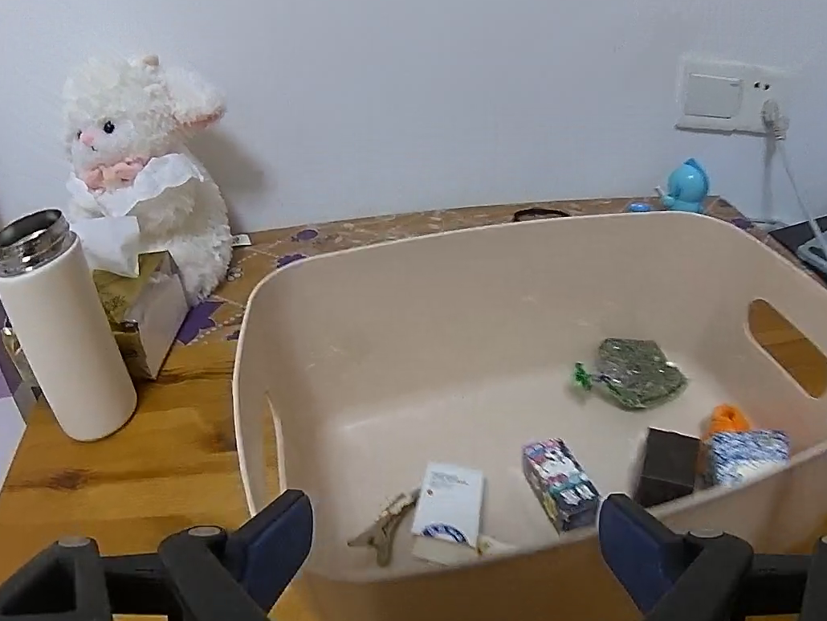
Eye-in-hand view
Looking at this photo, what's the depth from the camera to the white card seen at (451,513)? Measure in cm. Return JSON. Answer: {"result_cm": 27.5}
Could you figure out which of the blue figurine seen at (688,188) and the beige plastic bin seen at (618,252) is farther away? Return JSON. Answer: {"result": "blue figurine"}
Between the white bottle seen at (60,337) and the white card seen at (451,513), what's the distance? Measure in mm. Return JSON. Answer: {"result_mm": 257}
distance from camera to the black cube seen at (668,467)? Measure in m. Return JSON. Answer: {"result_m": 0.294}
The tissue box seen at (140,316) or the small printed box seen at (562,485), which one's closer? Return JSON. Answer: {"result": "small printed box"}
